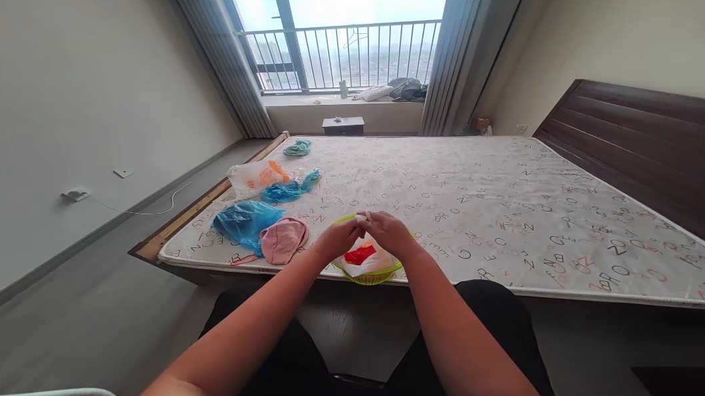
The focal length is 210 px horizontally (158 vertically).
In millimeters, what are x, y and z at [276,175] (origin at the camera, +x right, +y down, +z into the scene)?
(-427, -169, 1162)

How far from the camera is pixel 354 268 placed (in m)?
0.443

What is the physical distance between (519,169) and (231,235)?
1628mm

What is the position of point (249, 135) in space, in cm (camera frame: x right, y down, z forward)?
(-137.3, -110.0, 272.7)

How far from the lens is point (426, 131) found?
94.67 inches

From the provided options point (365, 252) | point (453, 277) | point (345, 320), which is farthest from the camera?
point (345, 320)

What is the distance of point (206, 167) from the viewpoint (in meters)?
2.292

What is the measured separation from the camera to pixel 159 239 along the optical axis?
883 millimetres

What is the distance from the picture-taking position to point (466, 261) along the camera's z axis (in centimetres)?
72.7

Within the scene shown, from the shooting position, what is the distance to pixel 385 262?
0.477m

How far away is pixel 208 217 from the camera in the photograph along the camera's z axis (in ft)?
3.353

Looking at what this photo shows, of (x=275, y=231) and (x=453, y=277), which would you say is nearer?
(x=453, y=277)

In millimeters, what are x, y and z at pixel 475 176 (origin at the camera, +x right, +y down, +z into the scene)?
(724, -168, 1193)

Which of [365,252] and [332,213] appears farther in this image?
[332,213]

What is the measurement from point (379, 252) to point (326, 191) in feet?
2.287

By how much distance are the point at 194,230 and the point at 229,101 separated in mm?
2234

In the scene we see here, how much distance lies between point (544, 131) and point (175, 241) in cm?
247.1

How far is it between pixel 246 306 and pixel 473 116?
2881mm

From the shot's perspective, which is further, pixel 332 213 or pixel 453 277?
pixel 332 213

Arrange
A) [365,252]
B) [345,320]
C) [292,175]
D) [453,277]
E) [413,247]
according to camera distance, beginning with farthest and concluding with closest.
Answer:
[292,175] → [345,320] → [453,277] → [365,252] → [413,247]

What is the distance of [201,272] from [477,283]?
1330mm

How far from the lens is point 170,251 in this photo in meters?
0.862

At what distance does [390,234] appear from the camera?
394mm
